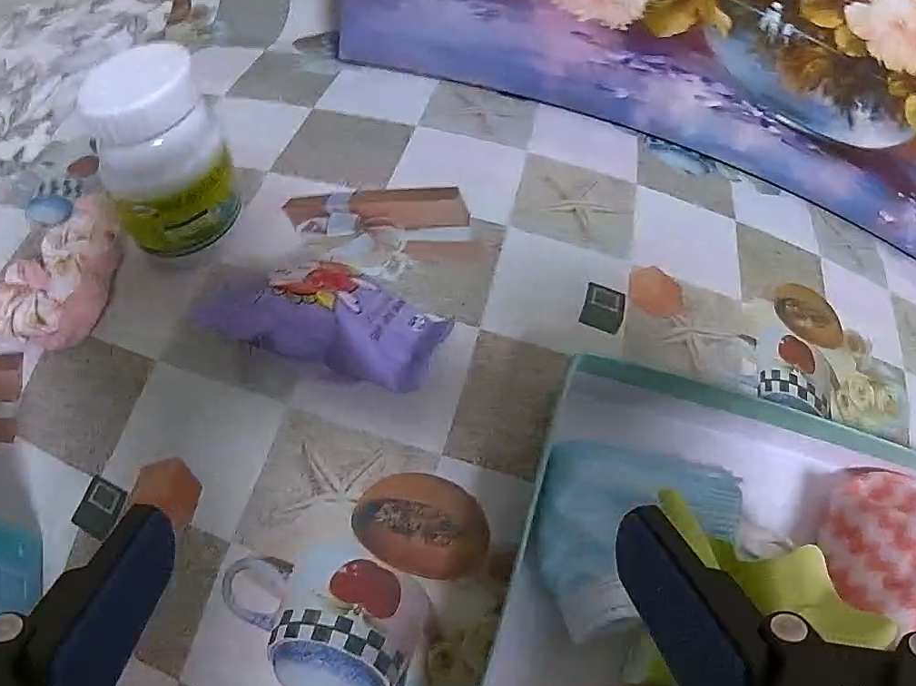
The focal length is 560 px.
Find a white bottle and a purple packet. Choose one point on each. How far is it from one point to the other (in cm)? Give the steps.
White bottle: at (169, 183), depth: about 20.9 cm
Purple packet: at (326, 315), depth: about 20.2 cm
Offset in the image plane: about 8.8 cm
Depth offset = 20.9 - 20.2 = 0.7 cm
Straight-line distance = sqrt(offset in the image plane^2 + depth offset^2) = sqrt(8.8^2 + 0.7^2) = 8.8 cm
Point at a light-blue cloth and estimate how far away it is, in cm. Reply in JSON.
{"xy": [593, 483], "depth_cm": 18.7}
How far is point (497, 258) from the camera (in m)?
0.263
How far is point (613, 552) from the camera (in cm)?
16.5
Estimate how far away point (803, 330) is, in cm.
24.3
